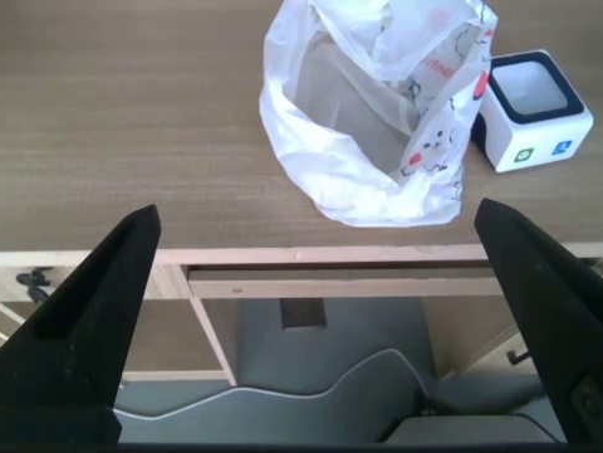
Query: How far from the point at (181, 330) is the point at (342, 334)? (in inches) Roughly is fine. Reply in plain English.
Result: The point at (342, 334) and the point at (181, 330) sit about 16 in from each other.
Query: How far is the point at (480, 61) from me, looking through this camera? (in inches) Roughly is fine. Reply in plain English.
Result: The point at (480, 61) has a depth from the camera of 16 in.
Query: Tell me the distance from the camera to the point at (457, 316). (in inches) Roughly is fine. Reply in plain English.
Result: The camera depth at the point at (457, 316) is 35 in.
